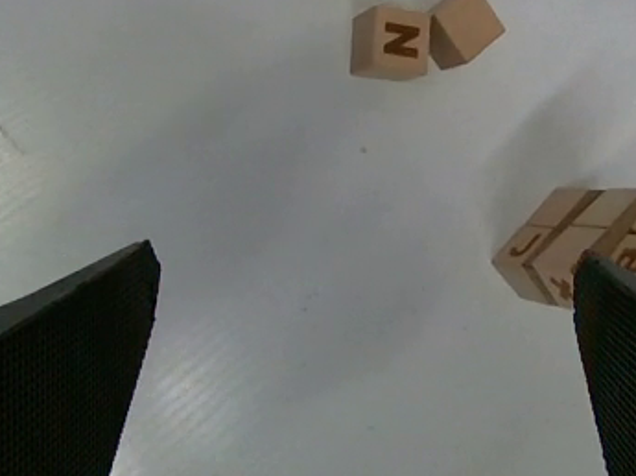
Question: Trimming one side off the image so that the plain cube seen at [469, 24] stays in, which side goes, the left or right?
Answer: Left

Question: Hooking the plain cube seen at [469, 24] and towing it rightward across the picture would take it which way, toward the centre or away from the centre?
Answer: Away from the centre

